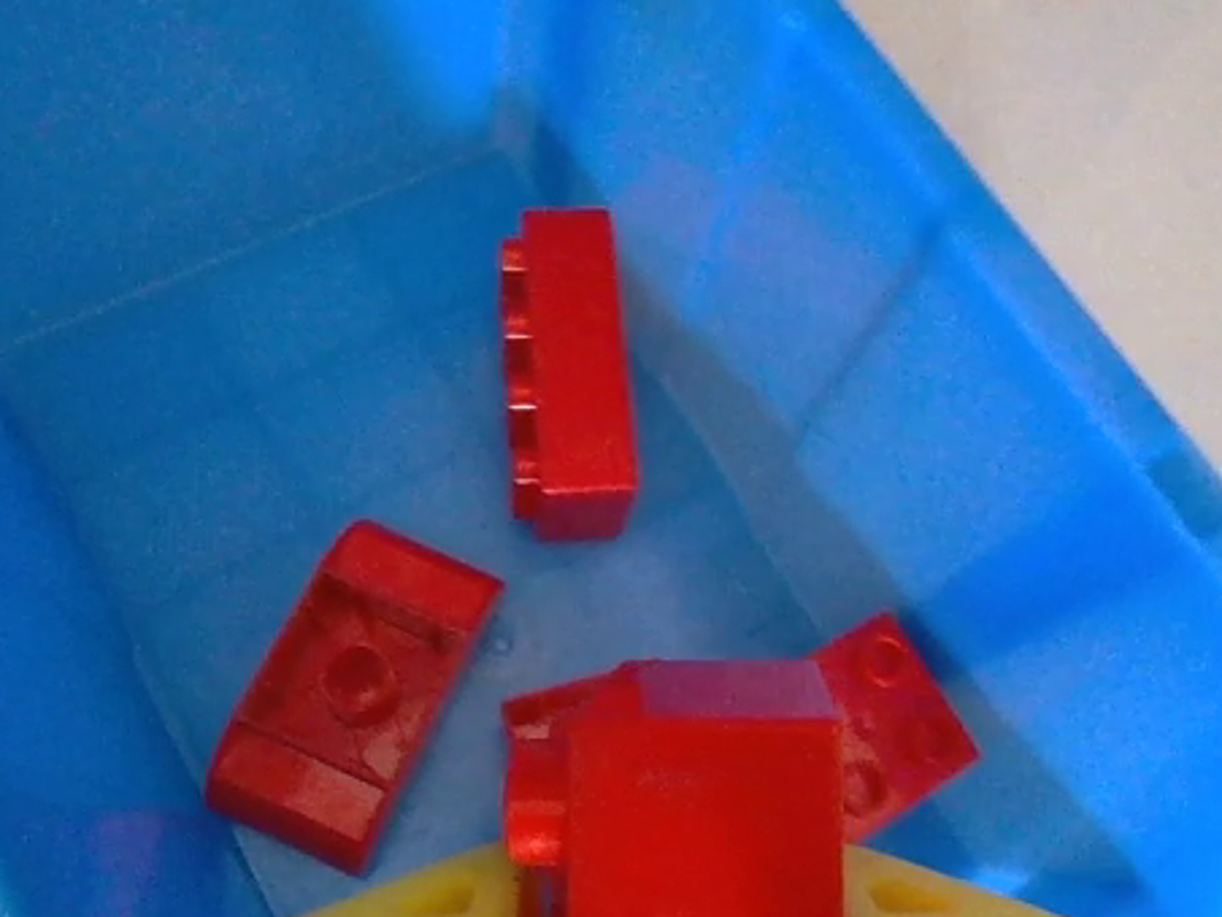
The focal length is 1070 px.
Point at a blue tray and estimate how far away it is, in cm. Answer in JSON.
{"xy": [168, 158], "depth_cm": 20.4}
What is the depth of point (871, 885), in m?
0.082
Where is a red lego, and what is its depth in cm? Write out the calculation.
Pixel: (325, 737)
Endpoints: (276, 837), (421, 544)
Size in pixels = sqrt((421 - 276)^2 + (837 - 544)^2) = 327 px
Actual size ≈ 6.0 cm
Distance from the camera = focal length * actual size / size in pixels = 1070 * 6.0 / 327 = 19.6 cm
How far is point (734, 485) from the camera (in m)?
0.239
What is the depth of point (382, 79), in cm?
22.1
